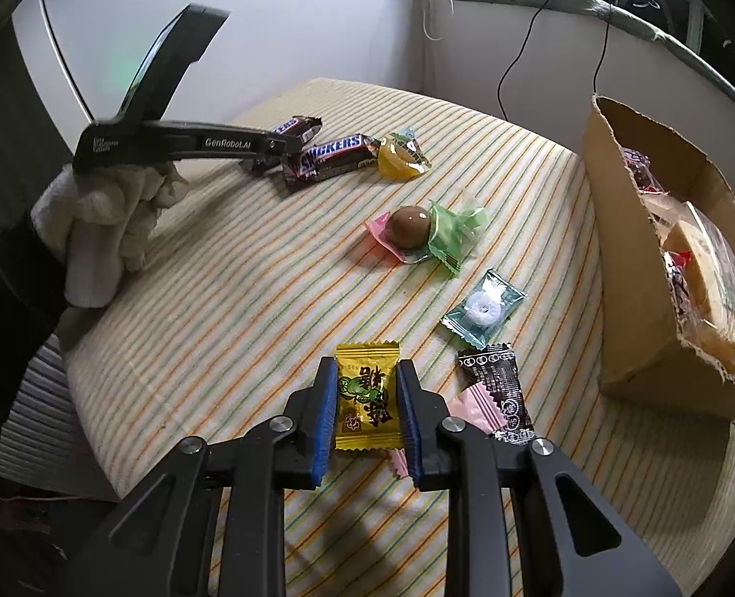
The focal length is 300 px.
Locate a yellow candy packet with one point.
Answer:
(367, 395)

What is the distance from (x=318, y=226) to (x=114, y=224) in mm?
140

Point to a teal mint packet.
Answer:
[485, 308]

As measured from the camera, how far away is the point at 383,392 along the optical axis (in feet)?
0.37

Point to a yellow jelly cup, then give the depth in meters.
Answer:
(400, 155), 0.193 meters

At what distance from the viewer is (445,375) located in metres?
0.13

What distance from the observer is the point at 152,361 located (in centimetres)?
14.3

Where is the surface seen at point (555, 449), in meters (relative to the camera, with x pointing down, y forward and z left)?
(0.041, 0.062, -0.051)

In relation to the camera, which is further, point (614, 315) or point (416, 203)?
point (416, 203)

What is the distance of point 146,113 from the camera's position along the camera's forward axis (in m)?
0.10

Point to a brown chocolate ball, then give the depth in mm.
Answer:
(410,226), 158 mm

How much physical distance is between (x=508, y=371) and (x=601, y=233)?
0.13 metres

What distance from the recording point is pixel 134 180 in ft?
0.43

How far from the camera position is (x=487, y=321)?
0.443ft

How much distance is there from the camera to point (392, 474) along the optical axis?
0.11m

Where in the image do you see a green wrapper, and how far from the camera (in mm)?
(453, 233), 156 mm

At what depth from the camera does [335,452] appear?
11.3 cm

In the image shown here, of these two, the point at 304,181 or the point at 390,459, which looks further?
the point at 304,181

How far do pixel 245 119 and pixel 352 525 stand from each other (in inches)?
15.54

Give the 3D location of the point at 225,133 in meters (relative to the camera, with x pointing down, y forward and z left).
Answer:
(-0.096, 0.140, 0.082)

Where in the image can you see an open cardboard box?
(652,257)

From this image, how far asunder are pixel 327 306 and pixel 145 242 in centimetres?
14.8

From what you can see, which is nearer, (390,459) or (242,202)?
(390,459)
